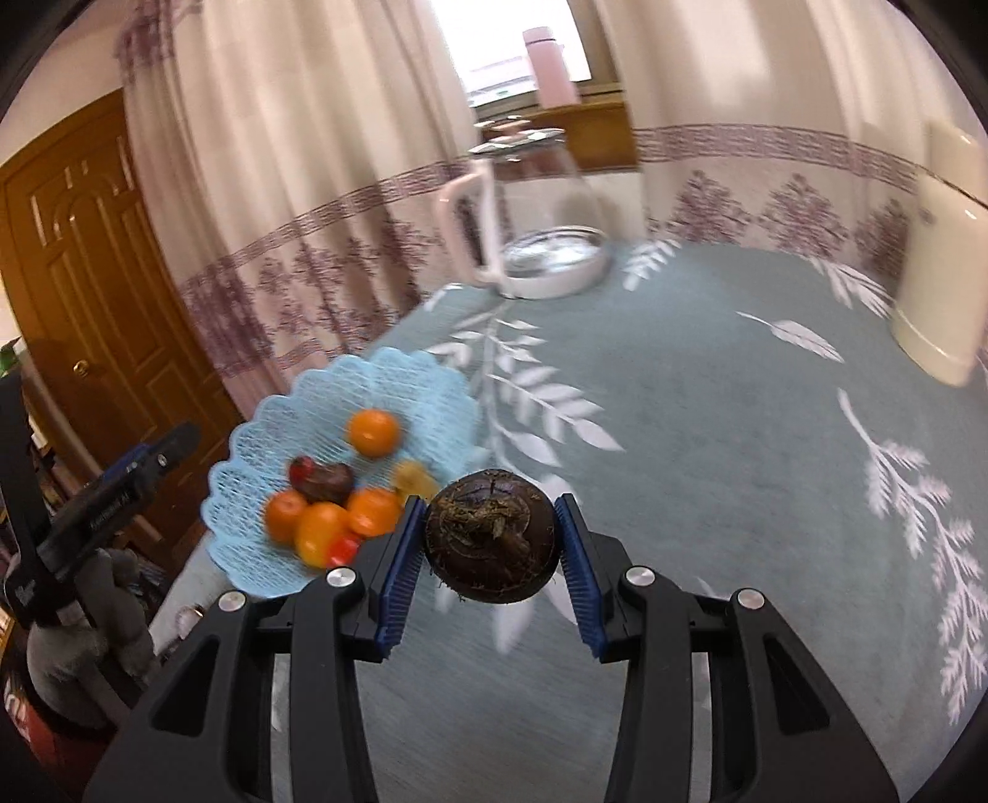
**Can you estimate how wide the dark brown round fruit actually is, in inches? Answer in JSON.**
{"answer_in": 1.5}

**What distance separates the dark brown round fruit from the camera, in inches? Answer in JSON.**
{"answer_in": 3.9}

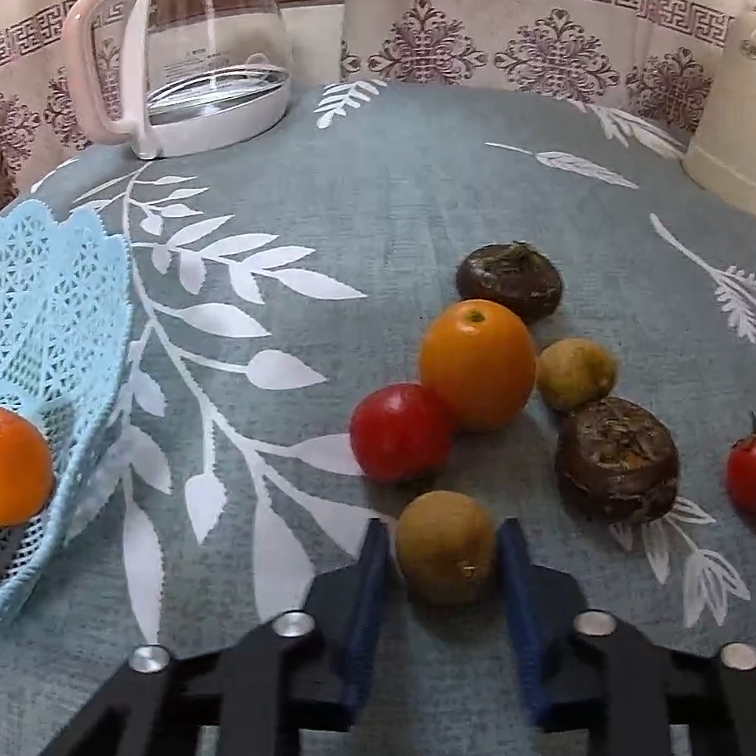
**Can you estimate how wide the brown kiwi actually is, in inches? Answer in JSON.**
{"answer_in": 1.0}

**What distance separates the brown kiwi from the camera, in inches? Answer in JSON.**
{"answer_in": 4.3}

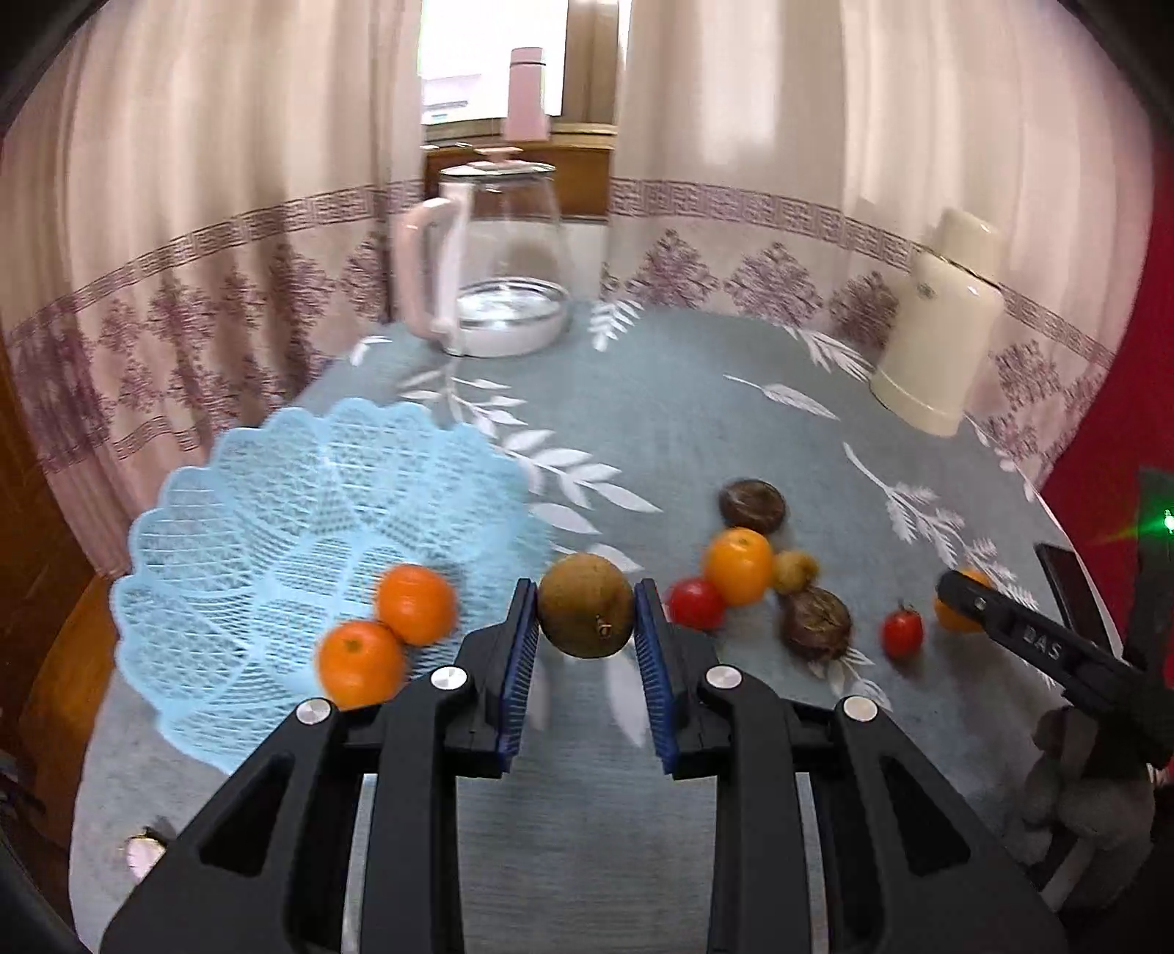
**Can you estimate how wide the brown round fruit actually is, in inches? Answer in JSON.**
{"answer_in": 1.0}

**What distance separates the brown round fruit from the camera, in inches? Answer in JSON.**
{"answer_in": 4.3}

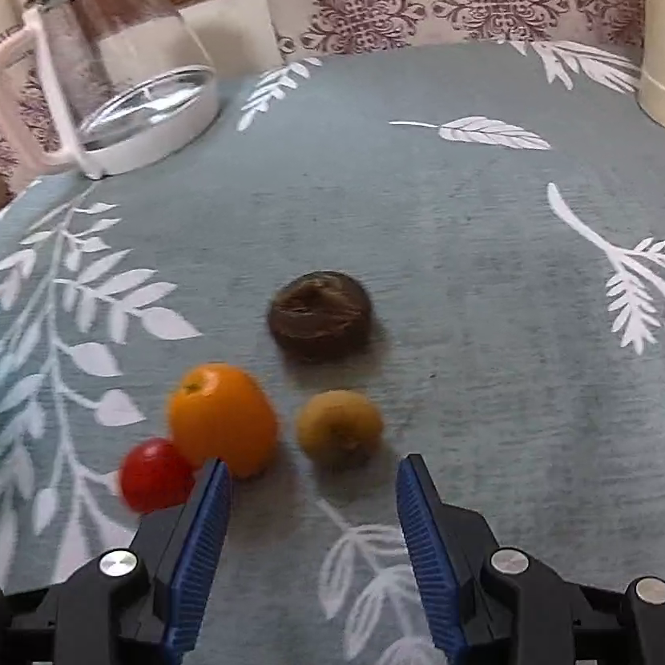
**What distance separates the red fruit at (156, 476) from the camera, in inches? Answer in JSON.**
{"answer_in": 6.0}

